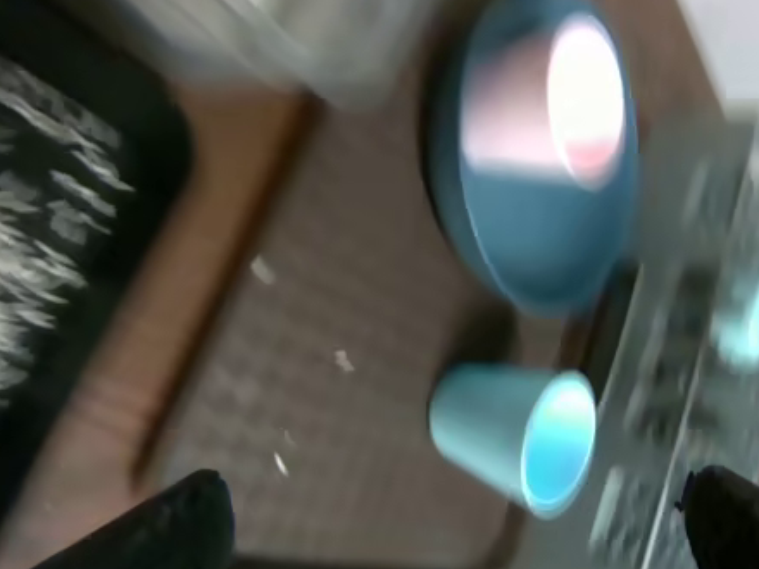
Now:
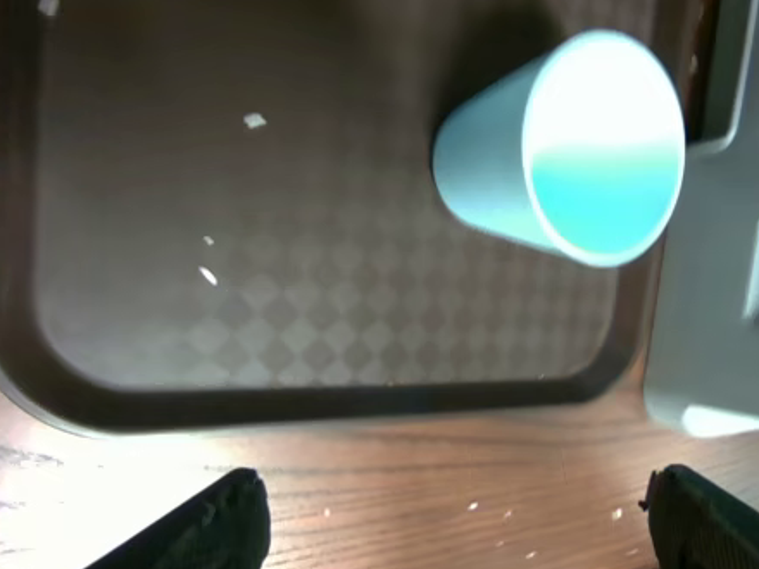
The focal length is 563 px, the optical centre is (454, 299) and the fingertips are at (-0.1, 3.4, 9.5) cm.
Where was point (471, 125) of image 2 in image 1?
[469, 391]
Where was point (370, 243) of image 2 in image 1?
[378, 452]
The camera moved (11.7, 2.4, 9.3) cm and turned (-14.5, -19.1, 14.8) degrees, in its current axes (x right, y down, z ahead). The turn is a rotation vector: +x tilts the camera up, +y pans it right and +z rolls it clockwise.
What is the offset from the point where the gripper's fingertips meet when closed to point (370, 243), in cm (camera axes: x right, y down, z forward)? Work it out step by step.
Match in image 1: (378, 452)
Lens distortion: small
Corrected for the turn = (378, 452) rotated by (14.5, 19.1, -14.8) degrees = (589, 297)
Shift in x = 589 - 370 = 219 px
Pixels from centre = 589 - 454 = 135 px
Depth = (focal length · move right - pixels from centre · move ahead) / shift = (563 · 11.7 - 135 · 9.3) / 219 = (6587.1 - 1255.5) / 219 = 5331.6 / 219 = 24.3 cm
Right of the camera = (x - centre x) · depth / focal length = (370 - 454) · 24.3 / 563 = -3.6 cm
Down from the camera = (y - centre y) · depth / focal length = (243 - 299) · 24.3 / 563 = -2.4 cm
From the fingertips = (right, down, depth) - fingertips = (-3.6, -2.4, 24.3) - (-0.1, 3.4, 9.5) = (-3.5, -5.8, 14.8) cm
Between the fingers? no
